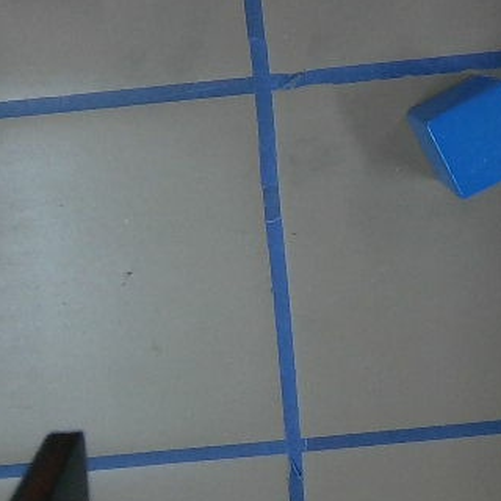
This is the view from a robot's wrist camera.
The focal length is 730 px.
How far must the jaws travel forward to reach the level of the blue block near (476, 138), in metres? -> Approx. 0.234 m
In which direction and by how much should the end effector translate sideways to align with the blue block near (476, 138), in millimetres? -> Right 108 mm
